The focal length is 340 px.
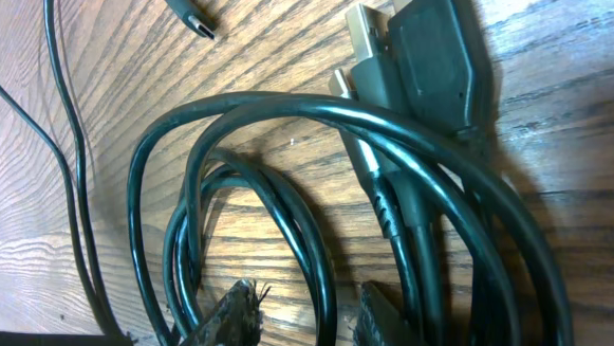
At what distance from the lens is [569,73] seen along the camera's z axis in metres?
0.06

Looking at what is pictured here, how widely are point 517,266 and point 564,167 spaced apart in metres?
0.02

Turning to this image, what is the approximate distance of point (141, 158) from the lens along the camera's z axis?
0.13 meters

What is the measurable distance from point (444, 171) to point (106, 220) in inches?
8.39

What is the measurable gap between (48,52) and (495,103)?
0.29 m

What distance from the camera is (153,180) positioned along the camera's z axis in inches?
6.67

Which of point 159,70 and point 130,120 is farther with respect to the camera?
point 130,120

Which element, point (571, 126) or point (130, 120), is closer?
point (571, 126)

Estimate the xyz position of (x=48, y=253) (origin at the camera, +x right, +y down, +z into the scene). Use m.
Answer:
(-0.242, 0.075, 0.321)

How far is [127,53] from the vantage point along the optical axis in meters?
0.17

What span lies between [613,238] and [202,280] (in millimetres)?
143

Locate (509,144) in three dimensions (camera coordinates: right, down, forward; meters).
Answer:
(0.042, -0.006, 0.070)

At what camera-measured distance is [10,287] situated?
1.541ft

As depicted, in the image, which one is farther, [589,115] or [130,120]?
[130,120]

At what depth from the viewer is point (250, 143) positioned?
12.1 centimetres

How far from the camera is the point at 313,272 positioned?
0.10 metres

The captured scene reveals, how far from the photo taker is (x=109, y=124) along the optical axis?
19.4 cm

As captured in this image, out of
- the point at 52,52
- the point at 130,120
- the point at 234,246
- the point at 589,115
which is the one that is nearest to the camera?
the point at 589,115

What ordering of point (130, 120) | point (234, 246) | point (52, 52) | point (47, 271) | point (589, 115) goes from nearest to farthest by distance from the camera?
point (589, 115)
point (234, 246)
point (130, 120)
point (52, 52)
point (47, 271)

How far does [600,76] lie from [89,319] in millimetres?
332

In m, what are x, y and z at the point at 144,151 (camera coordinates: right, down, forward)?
(-0.061, -0.008, 0.130)

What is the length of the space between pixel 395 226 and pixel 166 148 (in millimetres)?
117

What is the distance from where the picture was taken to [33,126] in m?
0.28
